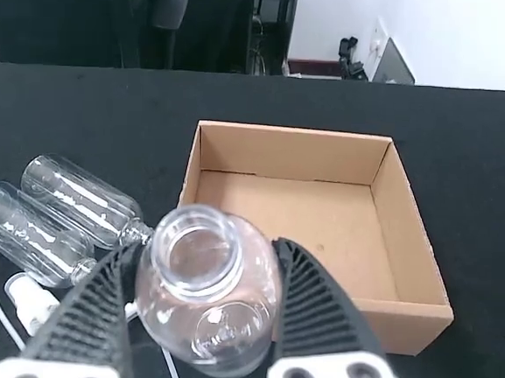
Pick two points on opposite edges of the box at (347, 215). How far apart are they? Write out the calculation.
Physical span ~ 18.3 cm
Opposite edges: (215, 121), (443, 283)
Span in pixels = sqrt((443 - 215)**2 + (283 - 121)**2) = 280 px
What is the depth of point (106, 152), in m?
0.35
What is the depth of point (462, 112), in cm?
38.5
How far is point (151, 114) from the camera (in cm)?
38.2
